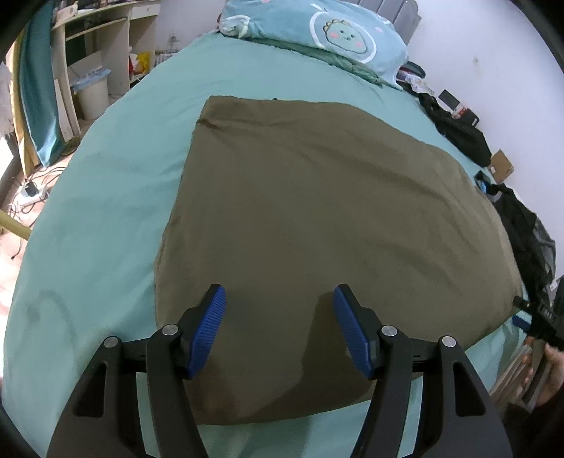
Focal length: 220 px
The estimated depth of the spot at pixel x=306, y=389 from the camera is 10.9 centimetres.
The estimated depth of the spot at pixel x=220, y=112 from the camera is 22.8 centimetres.
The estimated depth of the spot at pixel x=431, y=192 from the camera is 23.0 centimetres.
